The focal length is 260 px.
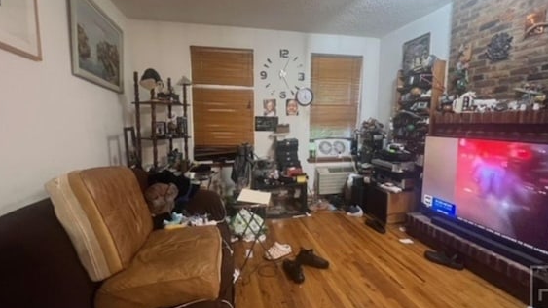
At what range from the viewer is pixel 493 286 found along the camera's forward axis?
208cm

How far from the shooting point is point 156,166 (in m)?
2.90

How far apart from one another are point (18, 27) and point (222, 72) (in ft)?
8.22

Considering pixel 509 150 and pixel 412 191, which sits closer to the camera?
pixel 509 150

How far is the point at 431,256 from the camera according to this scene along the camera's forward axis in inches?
96.1

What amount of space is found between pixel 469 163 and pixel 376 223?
4.02ft

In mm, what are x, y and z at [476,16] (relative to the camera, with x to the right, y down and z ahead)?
(2016, -1374, 2613)

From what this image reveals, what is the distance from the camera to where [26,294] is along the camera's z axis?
949 mm

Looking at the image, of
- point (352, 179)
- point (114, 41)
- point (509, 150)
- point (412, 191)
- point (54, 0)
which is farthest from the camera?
point (352, 179)

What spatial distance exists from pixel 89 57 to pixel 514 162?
138 inches

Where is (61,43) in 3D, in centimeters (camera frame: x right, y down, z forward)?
(-148, -77, 183)

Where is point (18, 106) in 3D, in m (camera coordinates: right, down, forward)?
(-1.37, -0.26, 1.41)

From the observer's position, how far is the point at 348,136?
4.29 metres

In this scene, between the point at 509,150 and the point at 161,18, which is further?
the point at 161,18

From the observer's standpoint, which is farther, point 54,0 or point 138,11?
point 138,11

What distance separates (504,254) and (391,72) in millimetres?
2761

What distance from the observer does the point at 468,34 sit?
2.71 m

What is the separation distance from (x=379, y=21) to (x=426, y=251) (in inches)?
112

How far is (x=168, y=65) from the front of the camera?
3587mm

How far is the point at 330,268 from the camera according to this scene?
2322mm

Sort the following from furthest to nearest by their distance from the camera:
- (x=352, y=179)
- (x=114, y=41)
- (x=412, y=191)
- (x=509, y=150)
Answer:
(x=352, y=179) > (x=412, y=191) > (x=114, y=41) > (x=509, y=150)

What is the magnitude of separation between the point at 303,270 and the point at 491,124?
6.80ft

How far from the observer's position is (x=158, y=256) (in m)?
1.49
